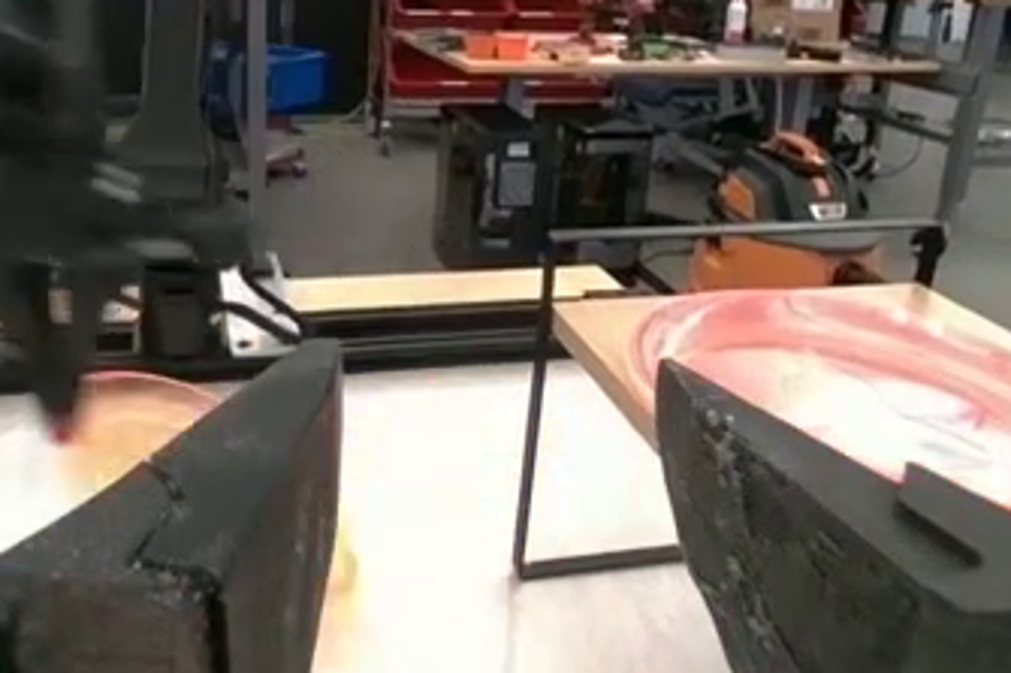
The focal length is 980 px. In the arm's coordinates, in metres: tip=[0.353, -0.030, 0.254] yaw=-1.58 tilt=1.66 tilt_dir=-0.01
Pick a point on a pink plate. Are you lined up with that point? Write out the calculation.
Pink plate: pixel (891, 393)
Where the gripper would land, going straight down: below the picture
Offset right in the picture ≈ 0.177 m
Offset up in the picture ≈ 0.227 m
Picture right, in the arm's axes = (cos(yaw), sin(yaw)) = (cos(-1.58), sin(-1.58)) = (-0.009, -1.000)
Picture up, in the arm's axes = (-sin(yaw), cos(yaw)) = (1.000, -0.009)
Move = offset right * picture right + offset up * picture up = 0.177 * (-0.009, -1.000) + 0.227 * (1.000, -0.009) = (0.225, -0.179) m
Target = tip + move = (0.353, -0.030) + (0.225, -0.179) = (0.578, -0.209) m
Length of the move = sqrt(0.225^2 + (-0.179)^2) = 0.288 m
Lined up (within 0.02 m)? 0.288 >= 0.02, so no
